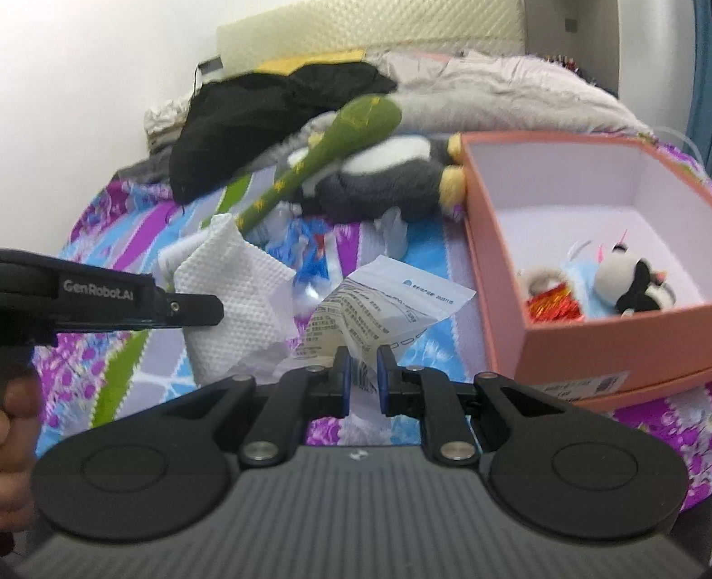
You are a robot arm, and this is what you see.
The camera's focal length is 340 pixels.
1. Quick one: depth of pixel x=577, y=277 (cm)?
31.6 cm.
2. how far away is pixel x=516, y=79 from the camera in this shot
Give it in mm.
848 mm.
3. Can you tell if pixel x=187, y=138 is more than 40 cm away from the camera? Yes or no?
Yes.
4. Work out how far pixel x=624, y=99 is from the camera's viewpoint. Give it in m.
1.174 m.
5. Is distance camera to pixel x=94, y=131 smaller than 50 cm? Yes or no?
No.
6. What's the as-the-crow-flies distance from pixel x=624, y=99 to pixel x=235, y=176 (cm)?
197.4 cm.
